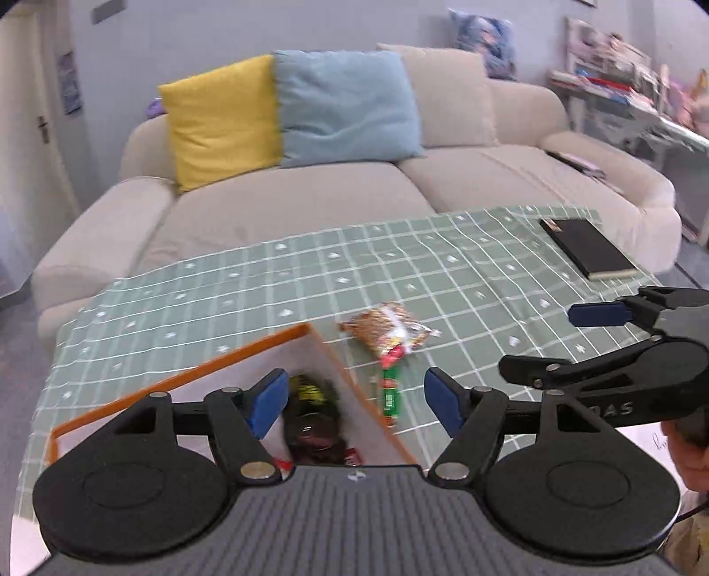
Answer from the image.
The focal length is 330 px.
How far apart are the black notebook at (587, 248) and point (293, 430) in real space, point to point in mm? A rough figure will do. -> The black notebook at (587, 248) and point (293, 430) sit about 607 millimeters from each other.
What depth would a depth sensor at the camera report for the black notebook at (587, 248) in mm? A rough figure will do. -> From where the picture was taken, the black notebook at (587, 248) is about 529 millimeters away.
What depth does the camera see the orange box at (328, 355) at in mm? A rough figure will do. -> The camera is separated from the orange box at (328, 355) by 261 millimeters.
